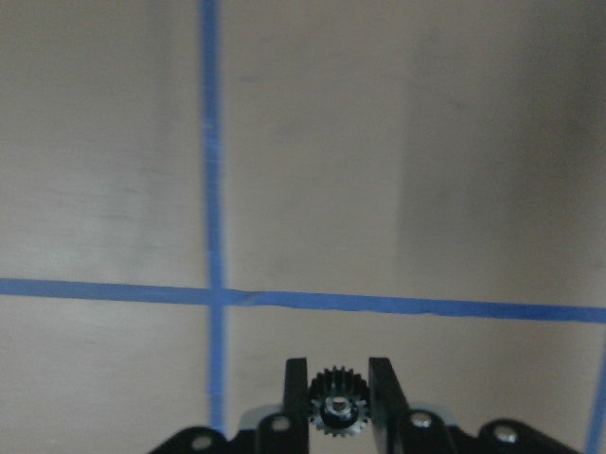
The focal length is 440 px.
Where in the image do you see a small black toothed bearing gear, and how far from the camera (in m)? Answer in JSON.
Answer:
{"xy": [337, 409], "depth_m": 0.134}

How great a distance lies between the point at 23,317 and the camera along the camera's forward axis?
0.250 meters

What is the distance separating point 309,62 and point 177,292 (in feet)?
0.473

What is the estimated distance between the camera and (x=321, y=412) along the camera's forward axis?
118 millimetres

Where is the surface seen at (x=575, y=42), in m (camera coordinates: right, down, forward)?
(0.140, -0.096, 0.226)

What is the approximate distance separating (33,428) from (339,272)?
0.209 metres

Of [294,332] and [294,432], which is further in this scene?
[294,332]

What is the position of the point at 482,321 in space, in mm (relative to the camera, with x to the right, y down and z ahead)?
(104, 55, 259)

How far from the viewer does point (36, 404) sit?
262 mm

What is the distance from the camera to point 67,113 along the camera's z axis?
0.742ft

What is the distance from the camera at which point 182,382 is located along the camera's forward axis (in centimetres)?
26.2

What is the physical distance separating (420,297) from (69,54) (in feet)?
0.746

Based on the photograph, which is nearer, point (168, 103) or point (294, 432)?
point (294, 432)

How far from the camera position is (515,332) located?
261mm

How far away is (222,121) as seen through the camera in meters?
0.230

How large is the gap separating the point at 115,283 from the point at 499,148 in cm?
22.4

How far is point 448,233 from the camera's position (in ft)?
0.809

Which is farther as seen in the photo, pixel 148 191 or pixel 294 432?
pixel 148 191
